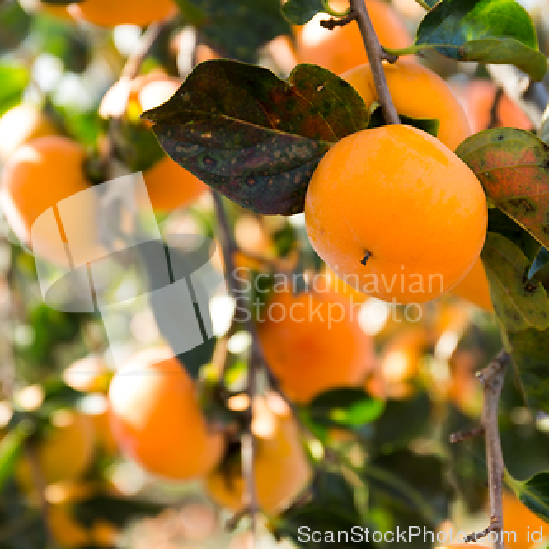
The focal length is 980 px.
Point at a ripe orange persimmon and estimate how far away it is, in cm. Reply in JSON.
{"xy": [396, 215], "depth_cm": 35.3}
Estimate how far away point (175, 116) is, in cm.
38.2
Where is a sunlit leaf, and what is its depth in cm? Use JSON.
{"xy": [515, 287], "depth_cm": 39.4}
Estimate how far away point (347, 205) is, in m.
0.358
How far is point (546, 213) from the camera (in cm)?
36.8
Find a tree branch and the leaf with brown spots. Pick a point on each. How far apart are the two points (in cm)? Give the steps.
Tree branch: pixel (493, 445), depth ≈ 41.2 cm
Leaf with brown spots: pixel (258, 129), depth ≈ 39.1 cm
Offset across the image ≈ 16.4 cm
Depth offset = 41.2 - 39.1 = 2.1 cm
Straight-line distance = sqrt(offset across the image^2 + depth offset^2) = sqrt(16.4^2 + 2.1^2) = 16.5 cm
